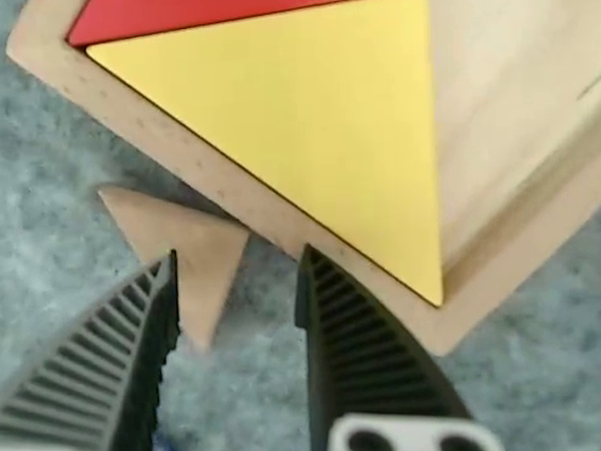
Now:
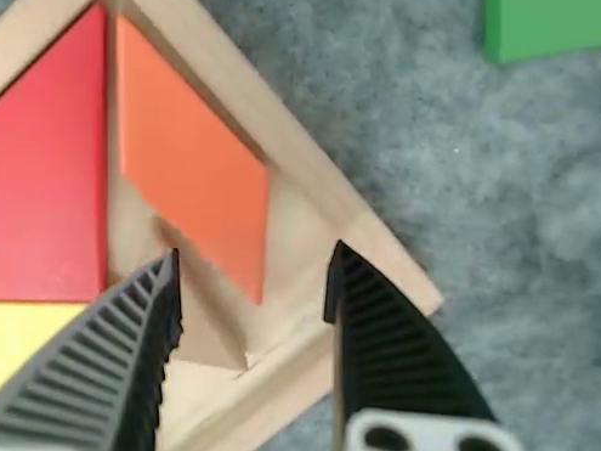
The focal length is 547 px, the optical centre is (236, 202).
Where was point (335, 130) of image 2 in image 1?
out of view
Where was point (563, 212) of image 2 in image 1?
out of view
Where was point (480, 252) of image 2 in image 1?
out of view
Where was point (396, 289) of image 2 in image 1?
on the gripper
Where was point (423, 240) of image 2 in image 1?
out of view
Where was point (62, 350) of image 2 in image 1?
on the gripper
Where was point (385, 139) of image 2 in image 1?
out of view
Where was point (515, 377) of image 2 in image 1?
out of view
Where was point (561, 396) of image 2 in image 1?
out of view
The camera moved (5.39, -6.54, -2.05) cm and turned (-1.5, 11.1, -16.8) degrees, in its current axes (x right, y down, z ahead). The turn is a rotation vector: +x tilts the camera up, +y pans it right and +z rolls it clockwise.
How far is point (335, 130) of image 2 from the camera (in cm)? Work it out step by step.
In image 1: out of view, so can't triangulate
Estimated depth ≈ 12.8 cm
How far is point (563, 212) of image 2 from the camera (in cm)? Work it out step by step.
In image 1: out of view, so can't triangulate
Estimated depth ≈ 13.6 cm
